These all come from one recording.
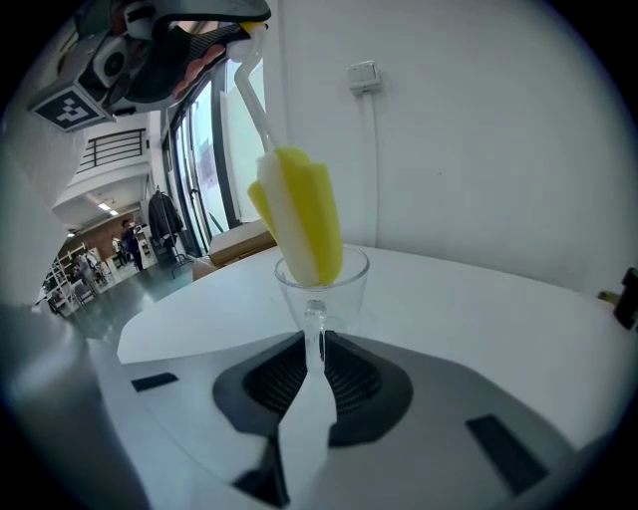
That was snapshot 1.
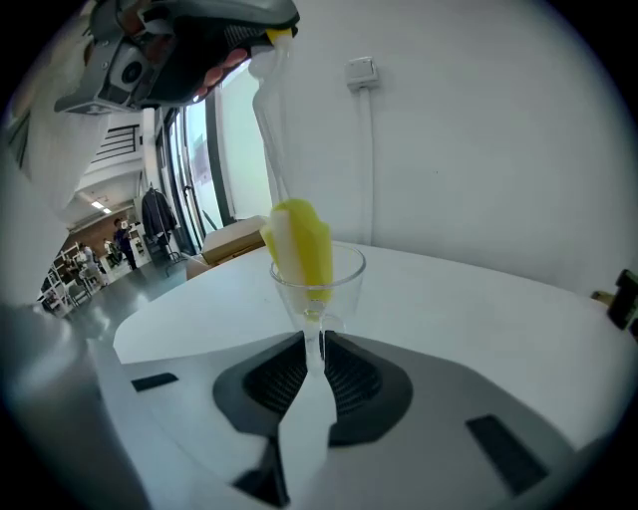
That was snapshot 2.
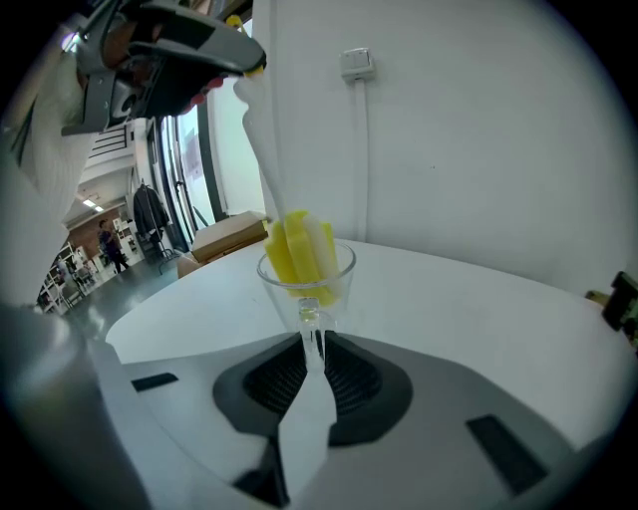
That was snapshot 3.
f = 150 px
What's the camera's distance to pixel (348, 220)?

The camera is 435 mm from pixel (348, 220).

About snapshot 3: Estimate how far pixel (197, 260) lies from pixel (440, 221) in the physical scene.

Around 693 mm.

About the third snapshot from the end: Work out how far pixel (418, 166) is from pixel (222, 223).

Best guess: 1625 mm.

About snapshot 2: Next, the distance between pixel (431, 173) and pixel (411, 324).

They're about 356 mm apart.

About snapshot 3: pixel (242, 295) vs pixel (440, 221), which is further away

Pixel (440, 221) is further.

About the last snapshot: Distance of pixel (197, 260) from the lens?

Roughly 391 mm.

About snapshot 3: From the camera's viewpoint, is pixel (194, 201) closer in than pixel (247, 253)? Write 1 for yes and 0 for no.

0

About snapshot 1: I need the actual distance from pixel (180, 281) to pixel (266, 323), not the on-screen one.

Close to 2165 mm.

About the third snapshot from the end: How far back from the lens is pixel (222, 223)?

1367 mm, roughly.

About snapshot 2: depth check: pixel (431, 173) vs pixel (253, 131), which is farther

Pixel (253, 131) is deeper.

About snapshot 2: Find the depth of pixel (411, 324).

Roughly 167 mm.

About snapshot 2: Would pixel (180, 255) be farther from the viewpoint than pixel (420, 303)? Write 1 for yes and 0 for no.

1

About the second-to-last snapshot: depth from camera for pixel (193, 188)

Roughly 1410 mm.

